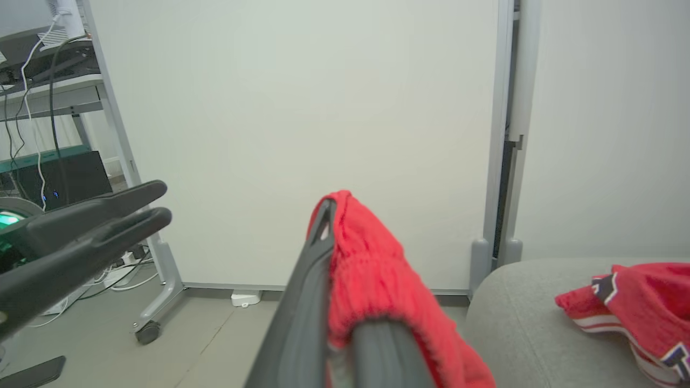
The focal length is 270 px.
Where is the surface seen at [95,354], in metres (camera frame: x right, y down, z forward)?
(-0.724, 0.474, 0.738)

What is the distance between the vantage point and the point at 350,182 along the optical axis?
0.685 metres

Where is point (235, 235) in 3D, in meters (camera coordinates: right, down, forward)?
(-0.321, 0.128, 0.801)

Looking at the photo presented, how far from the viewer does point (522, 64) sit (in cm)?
53.8

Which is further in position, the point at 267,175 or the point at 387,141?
the point at 267,175

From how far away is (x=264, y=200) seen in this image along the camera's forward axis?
743mm

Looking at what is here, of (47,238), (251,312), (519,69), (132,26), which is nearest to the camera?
(47,238)

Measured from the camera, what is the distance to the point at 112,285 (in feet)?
3.427

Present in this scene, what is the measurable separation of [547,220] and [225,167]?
849mm

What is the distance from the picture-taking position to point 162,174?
30.08 inches

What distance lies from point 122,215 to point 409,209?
62.0 centimetres

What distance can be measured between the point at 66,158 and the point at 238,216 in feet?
5.354

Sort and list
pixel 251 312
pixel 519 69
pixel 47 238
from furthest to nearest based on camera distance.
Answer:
pixel 251 312
pixel 519 69
pixel 47 238

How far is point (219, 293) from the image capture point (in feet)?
3.128

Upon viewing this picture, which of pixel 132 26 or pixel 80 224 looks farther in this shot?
pixel 132 26

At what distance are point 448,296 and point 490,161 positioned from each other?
0.467 m

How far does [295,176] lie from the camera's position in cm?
70.3

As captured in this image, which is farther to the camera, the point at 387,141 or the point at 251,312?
the point at 251,312

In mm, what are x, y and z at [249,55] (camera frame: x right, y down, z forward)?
(-217, -326, 615)

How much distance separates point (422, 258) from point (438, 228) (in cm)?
10.2

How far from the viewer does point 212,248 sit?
0.833 meters

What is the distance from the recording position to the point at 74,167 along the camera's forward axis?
62.92 inches

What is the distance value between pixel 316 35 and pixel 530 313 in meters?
0.636
